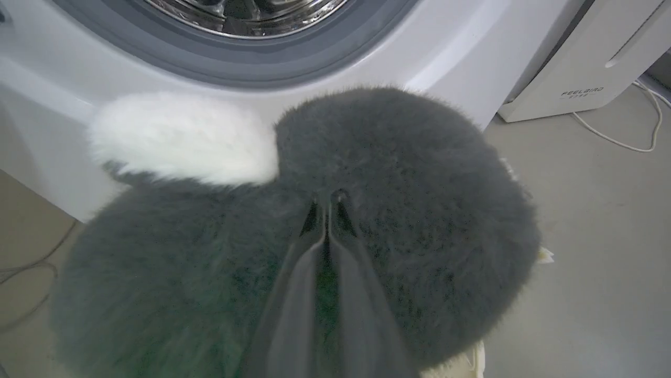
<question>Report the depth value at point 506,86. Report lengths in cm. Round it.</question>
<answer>33cm</answer>
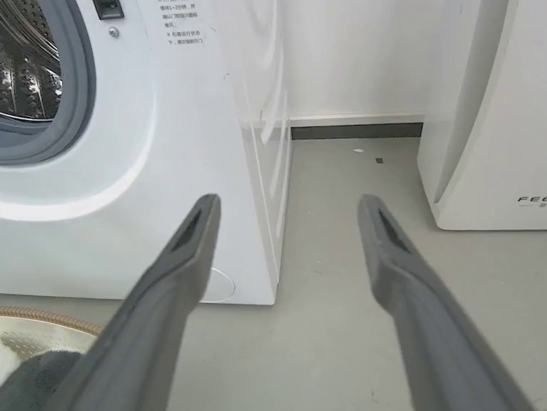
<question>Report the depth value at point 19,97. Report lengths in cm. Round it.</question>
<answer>50cm</answer>
